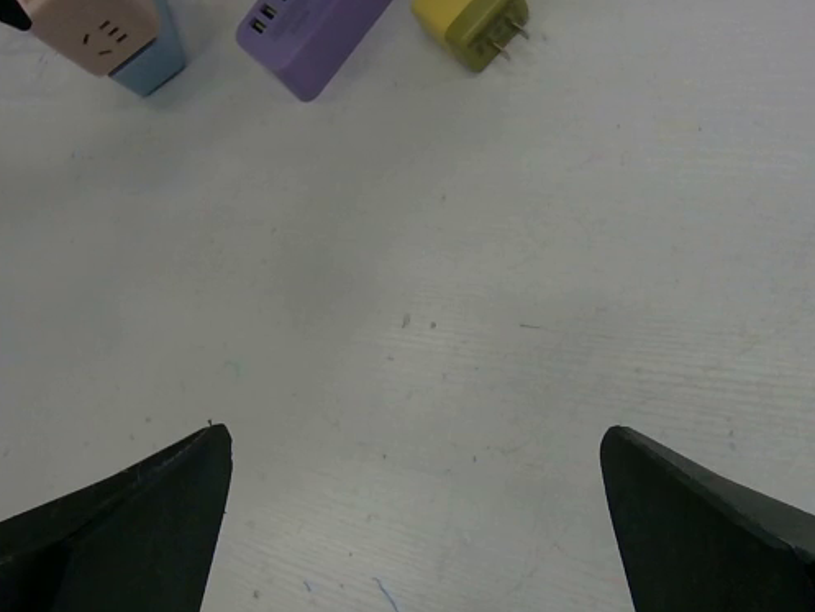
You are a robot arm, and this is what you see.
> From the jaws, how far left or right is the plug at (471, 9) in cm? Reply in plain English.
2.5 centimetres to the right to line up with the plug at (471, 9).
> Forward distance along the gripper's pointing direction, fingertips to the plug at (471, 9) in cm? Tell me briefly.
It's 24.4 centimetres.
